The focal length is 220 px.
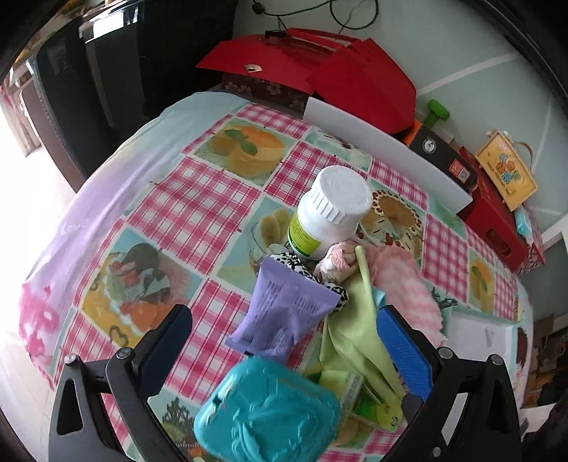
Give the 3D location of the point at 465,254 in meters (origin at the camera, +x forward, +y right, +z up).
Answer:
(0.301, 0.339, -0.018)

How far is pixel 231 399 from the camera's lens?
103 millimetres

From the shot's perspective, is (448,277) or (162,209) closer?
(162,209)

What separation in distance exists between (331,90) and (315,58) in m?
0.134

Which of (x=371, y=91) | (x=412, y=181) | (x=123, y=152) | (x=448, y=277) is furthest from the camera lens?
(x=412, y=181)

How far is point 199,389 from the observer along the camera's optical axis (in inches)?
6.57

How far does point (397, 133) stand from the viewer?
35.8cm

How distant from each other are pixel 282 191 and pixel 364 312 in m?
0.181

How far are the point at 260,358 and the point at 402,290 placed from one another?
0.175 m

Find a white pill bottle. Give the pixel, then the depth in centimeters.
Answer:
[330,213], 16.4 centimeters

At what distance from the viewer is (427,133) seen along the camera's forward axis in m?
0.302

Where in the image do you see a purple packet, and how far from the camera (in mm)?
(284, 313), 157 mm

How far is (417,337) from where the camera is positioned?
7.2 cm

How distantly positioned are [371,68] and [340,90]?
10.0 cm

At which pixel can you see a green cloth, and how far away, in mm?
(351,334), 168 mm

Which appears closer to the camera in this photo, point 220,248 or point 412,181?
point 220,248

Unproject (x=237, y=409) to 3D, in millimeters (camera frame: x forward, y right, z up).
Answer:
(101, -27, -98)

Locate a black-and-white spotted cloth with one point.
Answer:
(302, 270)

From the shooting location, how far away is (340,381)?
0.153m

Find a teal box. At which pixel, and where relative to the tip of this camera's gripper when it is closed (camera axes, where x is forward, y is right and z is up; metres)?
(270, 412), offset (-0.030, -0.007, -0.064)

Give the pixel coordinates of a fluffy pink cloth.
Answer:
(405, 284)

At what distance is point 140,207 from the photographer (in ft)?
0.729

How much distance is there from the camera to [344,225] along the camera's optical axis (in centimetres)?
17.1
